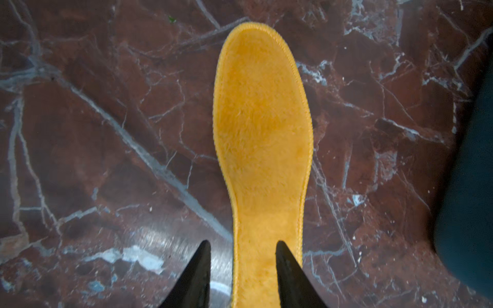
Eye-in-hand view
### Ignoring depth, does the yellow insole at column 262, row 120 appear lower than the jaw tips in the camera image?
No.

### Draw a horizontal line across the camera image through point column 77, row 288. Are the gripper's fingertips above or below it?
Above.

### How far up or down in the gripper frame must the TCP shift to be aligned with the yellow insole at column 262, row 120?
Up by 1.9 inches.

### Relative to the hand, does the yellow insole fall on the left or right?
Right.

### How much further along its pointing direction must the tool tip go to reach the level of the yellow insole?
2.7 inches.

